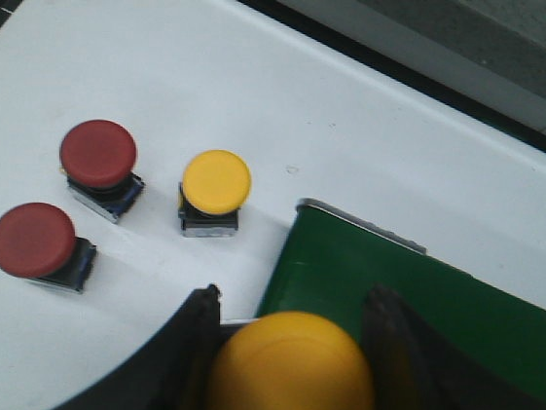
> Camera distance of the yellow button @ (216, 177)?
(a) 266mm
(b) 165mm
a
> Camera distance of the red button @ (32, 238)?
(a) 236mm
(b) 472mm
a
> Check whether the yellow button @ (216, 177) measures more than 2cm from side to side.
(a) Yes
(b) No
a
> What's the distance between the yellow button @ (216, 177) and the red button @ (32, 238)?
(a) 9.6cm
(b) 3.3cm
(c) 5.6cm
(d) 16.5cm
a
